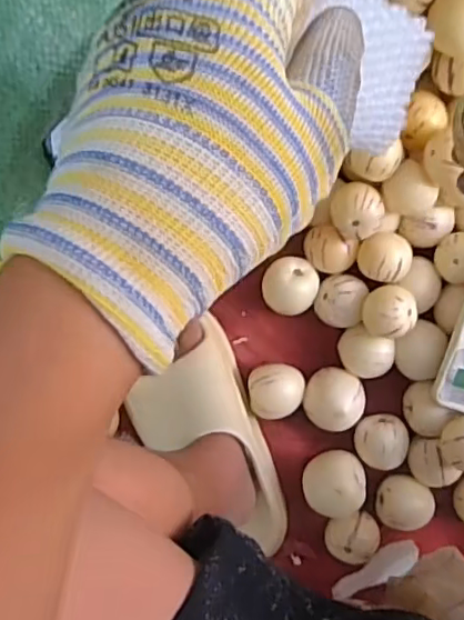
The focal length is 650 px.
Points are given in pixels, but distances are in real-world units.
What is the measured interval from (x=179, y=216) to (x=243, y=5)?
0.057m

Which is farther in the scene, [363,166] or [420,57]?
[363,166]

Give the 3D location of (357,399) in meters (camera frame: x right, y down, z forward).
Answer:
(0.133, 0.095, 0.680)

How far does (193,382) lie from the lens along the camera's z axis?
2.151ft

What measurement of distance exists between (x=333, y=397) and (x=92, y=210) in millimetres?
545

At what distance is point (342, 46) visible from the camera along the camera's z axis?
203 millimetres

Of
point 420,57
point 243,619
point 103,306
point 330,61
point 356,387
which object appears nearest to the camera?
point 103,306

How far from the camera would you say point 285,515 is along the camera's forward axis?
0.719 m

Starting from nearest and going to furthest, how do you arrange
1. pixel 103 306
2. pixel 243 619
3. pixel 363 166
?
pixel 103 306, pixel 243 619, pixel 363 166

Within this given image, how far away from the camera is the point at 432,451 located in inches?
26.57

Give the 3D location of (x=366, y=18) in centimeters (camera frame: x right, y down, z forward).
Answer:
(5.4, -11.7, 26.4)

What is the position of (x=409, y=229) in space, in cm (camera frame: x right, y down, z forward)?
(18.7, -8.5, 67.9)

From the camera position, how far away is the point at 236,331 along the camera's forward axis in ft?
2.368

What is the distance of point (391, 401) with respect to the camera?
0.708m

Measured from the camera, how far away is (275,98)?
169 mm

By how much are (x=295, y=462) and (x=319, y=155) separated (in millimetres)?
582

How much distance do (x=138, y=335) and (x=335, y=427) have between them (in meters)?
0.541

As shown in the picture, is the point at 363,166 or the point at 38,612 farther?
the point at 363,166

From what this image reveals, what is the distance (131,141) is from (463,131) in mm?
193

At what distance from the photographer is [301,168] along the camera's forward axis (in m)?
0.176

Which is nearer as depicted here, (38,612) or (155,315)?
(155,315)

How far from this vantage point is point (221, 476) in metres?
0.613
